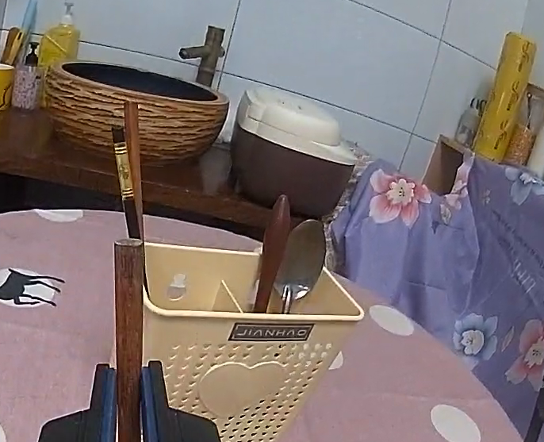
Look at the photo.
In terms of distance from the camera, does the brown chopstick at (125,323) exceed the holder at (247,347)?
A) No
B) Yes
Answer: A
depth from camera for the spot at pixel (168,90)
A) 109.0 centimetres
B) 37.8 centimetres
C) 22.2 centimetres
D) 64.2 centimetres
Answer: A
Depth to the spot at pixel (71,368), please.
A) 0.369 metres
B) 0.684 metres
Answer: A
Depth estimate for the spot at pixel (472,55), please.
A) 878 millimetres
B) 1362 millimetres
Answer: B
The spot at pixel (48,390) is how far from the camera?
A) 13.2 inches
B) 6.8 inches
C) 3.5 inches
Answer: A
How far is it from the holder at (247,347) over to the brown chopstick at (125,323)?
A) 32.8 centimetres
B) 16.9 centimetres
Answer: B
